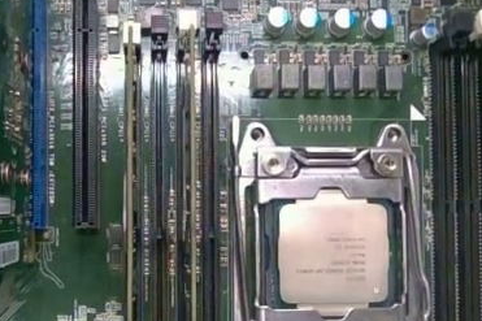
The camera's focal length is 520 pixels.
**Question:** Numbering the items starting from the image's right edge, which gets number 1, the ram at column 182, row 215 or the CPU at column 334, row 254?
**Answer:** the CPU

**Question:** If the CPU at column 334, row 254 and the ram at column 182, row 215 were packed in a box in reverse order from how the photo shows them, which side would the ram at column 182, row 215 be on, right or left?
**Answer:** right

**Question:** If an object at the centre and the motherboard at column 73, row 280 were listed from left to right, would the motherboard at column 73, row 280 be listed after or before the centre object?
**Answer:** before

